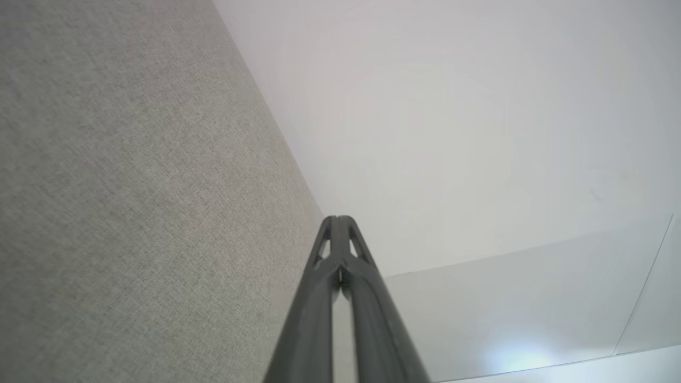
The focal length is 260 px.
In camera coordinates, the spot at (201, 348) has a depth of 17.7 cm.
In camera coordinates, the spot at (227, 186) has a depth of 24.5 cm.
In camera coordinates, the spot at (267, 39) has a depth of 49.8 cm.
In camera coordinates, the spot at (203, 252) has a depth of 19.7 cm.
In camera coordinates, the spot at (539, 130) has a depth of 51.7 cm.
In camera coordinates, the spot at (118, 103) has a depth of 16.5 cm.
